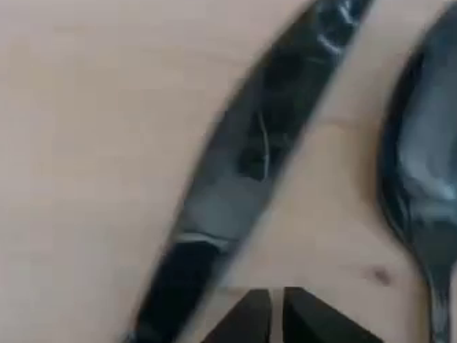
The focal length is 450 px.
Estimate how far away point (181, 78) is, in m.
0.12
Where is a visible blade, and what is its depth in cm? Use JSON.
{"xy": [253, 142], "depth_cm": 11.3}
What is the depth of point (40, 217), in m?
0.11
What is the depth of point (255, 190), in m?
0.11
